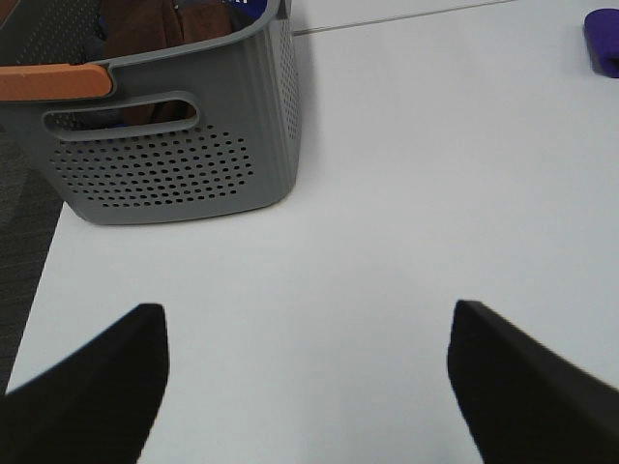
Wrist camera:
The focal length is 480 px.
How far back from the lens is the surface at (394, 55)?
~25.1 inches
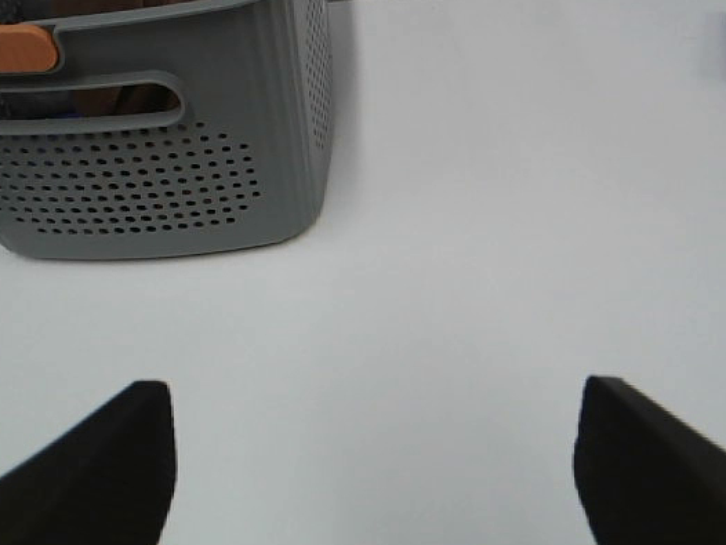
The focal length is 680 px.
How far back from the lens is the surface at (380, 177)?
~20.7 inches
